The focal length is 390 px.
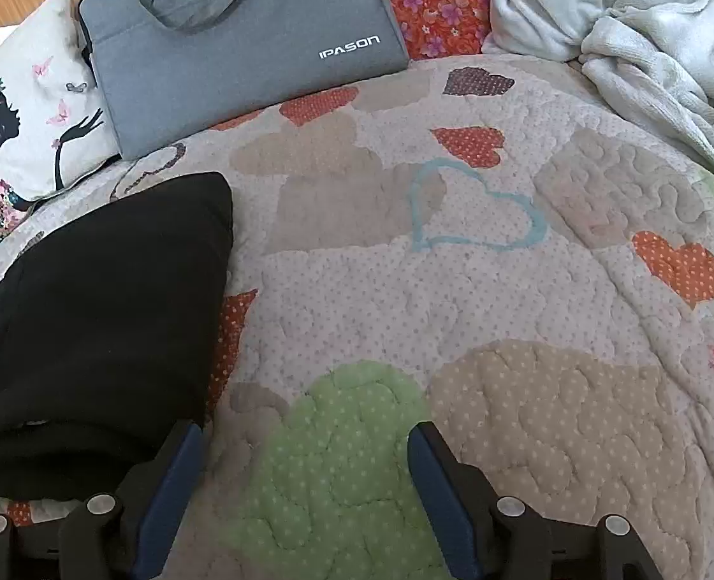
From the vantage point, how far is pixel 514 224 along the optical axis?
0.204 meters

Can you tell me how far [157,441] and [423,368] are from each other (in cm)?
10.0

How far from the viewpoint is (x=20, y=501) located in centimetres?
12.2

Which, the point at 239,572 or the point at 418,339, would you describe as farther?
the point at 418,339

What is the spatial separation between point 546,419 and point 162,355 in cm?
13.9

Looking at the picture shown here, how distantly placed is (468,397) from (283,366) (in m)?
0.077

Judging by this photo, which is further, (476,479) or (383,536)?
(383,536)

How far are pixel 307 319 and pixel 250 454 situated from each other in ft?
0.223

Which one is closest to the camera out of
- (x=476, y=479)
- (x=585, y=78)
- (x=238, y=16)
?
(x=476, y=479)

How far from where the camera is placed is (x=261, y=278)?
207 millimetres

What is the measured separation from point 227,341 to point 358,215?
0.354 feet

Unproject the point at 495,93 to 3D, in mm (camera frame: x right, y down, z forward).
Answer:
(132, -181, 314)

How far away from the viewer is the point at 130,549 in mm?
53

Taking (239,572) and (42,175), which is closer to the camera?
(239,572)

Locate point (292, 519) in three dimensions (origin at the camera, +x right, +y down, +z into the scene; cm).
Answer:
(-1.9, 7.5, 11.2)

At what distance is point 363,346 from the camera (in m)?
0.162

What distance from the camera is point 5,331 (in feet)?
0.479

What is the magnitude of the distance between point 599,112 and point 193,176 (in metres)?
0.313

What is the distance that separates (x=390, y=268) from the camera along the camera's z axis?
0.194 metres

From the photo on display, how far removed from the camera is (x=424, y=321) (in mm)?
164

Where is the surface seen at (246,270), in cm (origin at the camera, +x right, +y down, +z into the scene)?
(-6.2, -1.1, 21.4)

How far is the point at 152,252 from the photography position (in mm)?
169

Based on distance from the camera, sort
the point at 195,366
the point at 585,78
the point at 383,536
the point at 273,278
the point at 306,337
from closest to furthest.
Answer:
1. the point at 383,536
2. the point at 195,366
3. the point at 306,337
4. the point at 273,278
5. the point at 585,78
